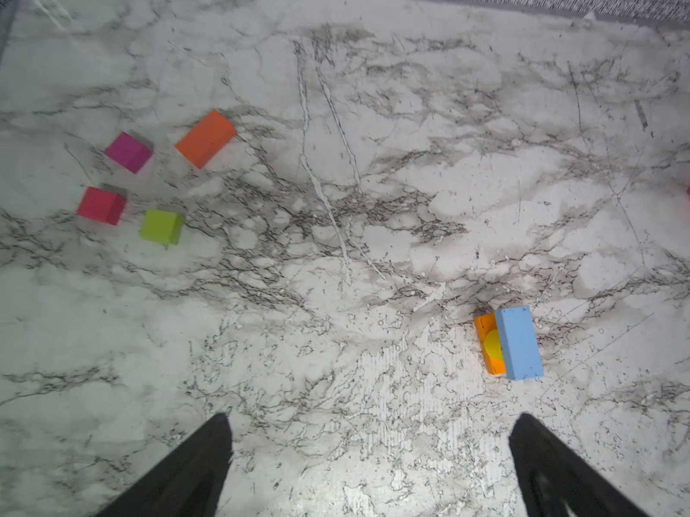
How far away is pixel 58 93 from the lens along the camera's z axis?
14.51 inches

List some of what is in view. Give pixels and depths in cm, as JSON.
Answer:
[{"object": "orange base block", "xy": [484, 324], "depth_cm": 29.8}, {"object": "light blue block", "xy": [518, 342], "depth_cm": 25.0}]

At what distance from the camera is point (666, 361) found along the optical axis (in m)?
0.303

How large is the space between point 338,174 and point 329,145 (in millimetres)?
37

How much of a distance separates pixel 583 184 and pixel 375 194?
27.2 centimetres

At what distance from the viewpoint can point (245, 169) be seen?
351mm

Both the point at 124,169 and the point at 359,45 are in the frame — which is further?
the point at 359,45

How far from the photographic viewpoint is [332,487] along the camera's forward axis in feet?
0.912

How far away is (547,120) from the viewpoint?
371mm

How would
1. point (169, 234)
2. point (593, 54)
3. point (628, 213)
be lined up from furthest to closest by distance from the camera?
1. point (593, 54)
2. point (628, 213)
3. point (169, 234)

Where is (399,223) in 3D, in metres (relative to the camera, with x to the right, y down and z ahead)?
(0.066, -0.037, 0.337)

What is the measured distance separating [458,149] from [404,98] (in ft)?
0.306

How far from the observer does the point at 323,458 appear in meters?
0.284

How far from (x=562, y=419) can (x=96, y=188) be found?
54.4 cm

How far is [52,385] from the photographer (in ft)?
0.984

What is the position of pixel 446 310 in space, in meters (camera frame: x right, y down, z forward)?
(0.114, 0.055, 0.315)

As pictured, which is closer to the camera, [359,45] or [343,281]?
[343,281]

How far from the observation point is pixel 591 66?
0.391m
